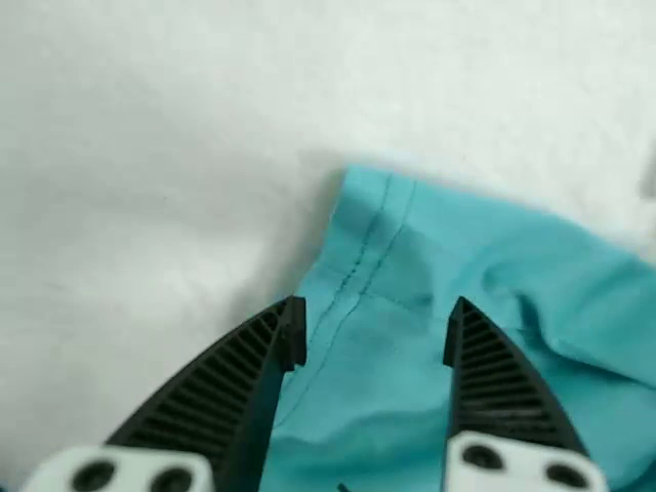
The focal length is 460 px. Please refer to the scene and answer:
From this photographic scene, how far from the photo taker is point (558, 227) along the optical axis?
0.472ft

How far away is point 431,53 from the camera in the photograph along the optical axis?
0.408 feet

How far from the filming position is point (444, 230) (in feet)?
0.461

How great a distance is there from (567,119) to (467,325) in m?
0.067

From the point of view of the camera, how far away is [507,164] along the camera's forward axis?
0.137m

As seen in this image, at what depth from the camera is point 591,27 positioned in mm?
121

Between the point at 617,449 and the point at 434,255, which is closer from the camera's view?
the point at 434,255

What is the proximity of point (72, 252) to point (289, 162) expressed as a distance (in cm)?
7.7

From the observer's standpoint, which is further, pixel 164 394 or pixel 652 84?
pixel 652 84

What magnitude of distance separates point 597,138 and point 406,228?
6.0 centimetres

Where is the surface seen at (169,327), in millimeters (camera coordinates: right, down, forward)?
(-55, 28, 162)

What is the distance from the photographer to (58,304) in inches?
6.21

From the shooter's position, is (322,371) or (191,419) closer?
(191,419)

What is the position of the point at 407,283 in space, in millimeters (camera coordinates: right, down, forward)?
(26, 12, 147)

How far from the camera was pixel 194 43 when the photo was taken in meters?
0.124

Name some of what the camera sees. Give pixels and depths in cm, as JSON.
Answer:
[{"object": "teal shirt", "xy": [410, 267], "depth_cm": 14.4}]

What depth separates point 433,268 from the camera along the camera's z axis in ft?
0.470

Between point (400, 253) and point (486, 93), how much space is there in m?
0.051
